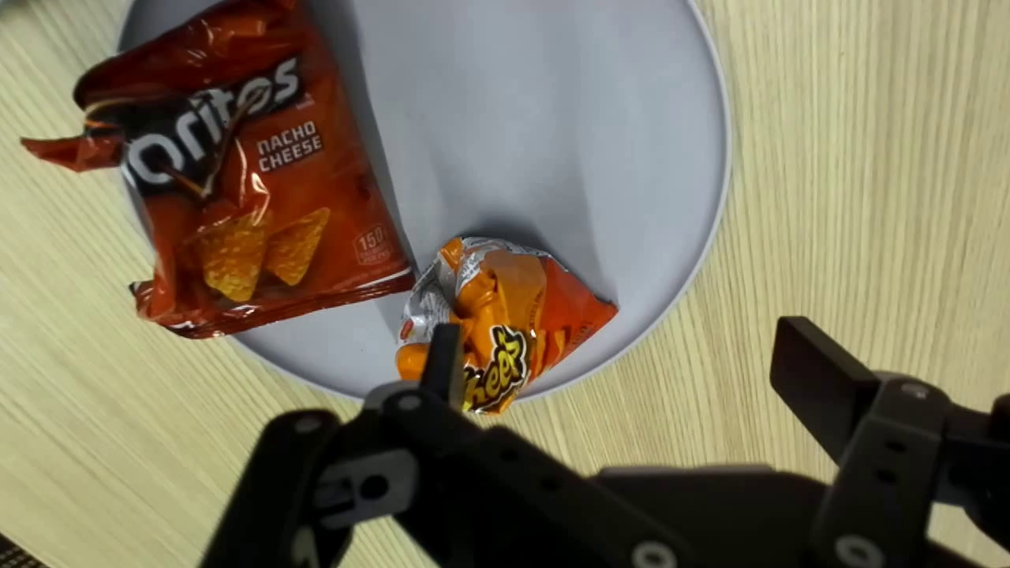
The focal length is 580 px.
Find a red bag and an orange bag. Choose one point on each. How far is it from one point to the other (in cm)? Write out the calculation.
Red bag: pixel (237, 174), depth ≈ 21.1 cm
Orange bag: pixel (514, 315), depth ≈ 23.4 cm
Offset in the image plane ≈ 11.5 cm
Depth offset = 23.4 − 21.1 = 2.3 cm
Total distance = √(offset in the image plane² + depth offset²) = √(11.5² + 2.3²) = 11.7 cm
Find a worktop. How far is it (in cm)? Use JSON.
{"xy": [867, 158], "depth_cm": 27.1}
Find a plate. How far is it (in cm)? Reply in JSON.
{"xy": [647, 117], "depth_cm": 25.2}
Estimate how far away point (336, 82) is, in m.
0.228
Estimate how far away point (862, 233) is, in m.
0.293
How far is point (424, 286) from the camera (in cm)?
27.6
